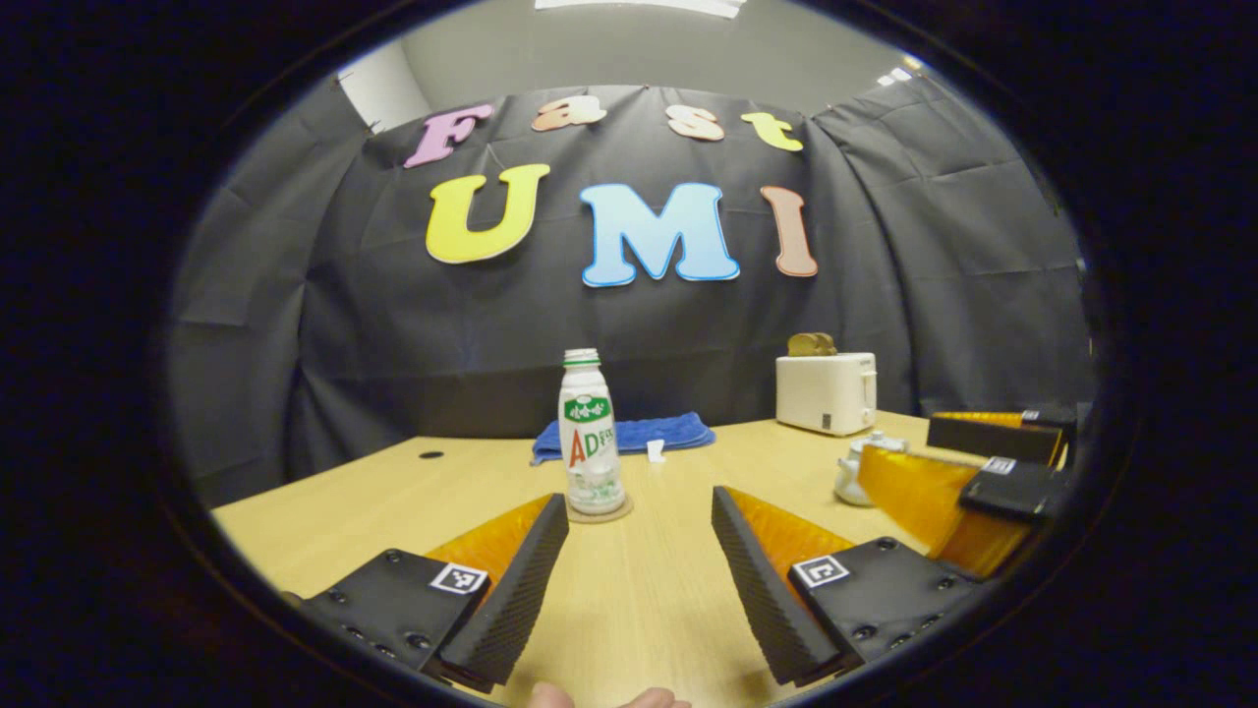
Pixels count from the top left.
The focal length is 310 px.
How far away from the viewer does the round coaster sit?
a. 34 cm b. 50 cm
a

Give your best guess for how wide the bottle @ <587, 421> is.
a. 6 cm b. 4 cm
a

